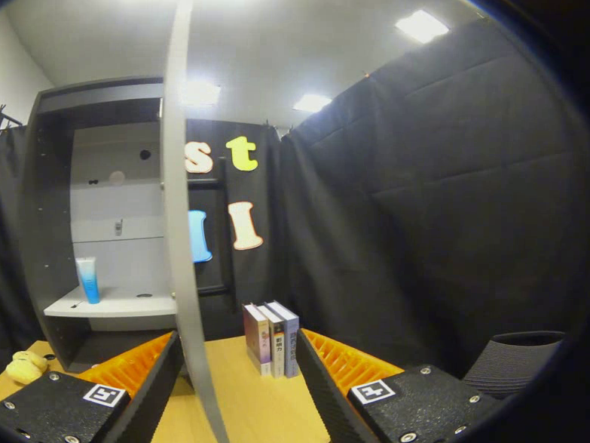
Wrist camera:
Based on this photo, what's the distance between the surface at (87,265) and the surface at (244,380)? 57 centimeters
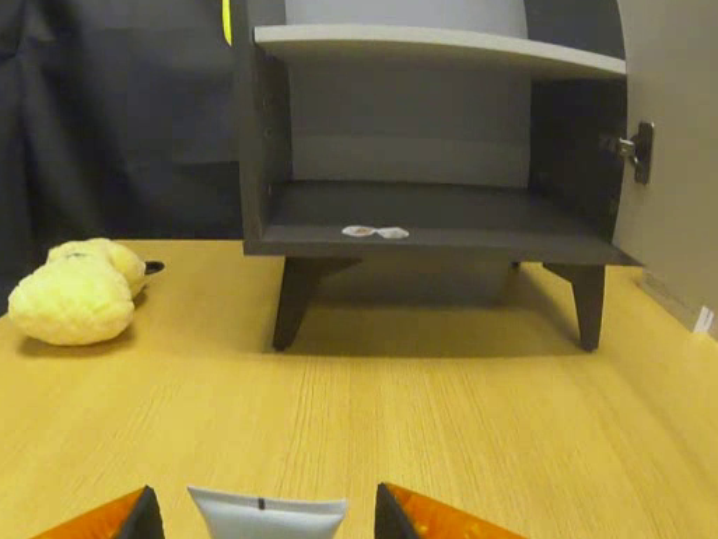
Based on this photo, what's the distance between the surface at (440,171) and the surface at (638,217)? 32 centimeters
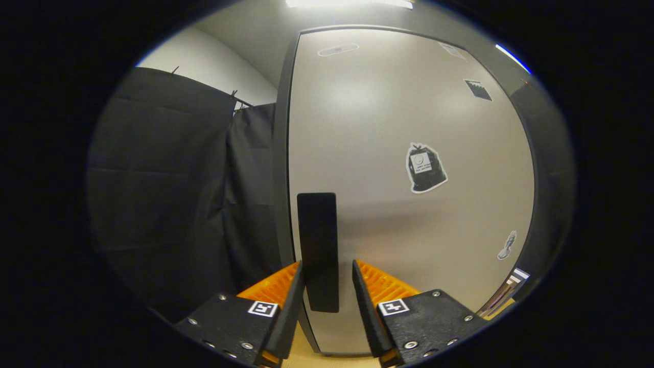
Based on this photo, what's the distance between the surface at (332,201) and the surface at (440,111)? 16 centimeters
